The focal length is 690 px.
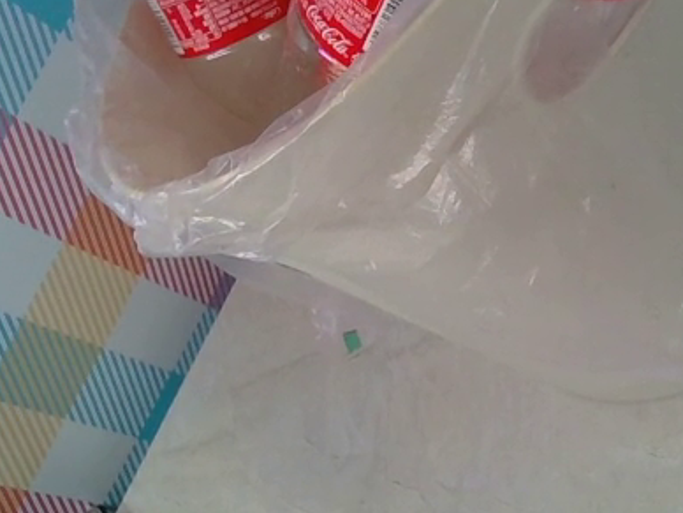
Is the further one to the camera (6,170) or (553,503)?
(6,170)

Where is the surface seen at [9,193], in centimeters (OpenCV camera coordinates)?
(-30.9, -5.7, 68.6)

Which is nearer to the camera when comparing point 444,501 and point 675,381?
point 675,381

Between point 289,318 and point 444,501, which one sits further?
point 289,318

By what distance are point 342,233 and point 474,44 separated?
77mm

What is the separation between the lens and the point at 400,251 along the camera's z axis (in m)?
0.255

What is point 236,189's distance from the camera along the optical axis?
0.225m

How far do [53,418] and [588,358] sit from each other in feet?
2.001

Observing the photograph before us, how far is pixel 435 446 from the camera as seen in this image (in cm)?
48.2

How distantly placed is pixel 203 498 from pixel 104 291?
24.6 centimetres

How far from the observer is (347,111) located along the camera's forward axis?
0.205m

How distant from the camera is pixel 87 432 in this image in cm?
77.5

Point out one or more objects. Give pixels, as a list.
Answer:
- clear film liner (205, 200)

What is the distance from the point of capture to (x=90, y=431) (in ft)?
2.549

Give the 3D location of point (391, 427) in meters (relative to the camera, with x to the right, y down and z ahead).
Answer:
(0.039, 0.131, 0.520)

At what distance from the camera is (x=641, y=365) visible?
0.346m

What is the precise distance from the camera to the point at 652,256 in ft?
0.940

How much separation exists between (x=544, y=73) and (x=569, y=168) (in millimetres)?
39
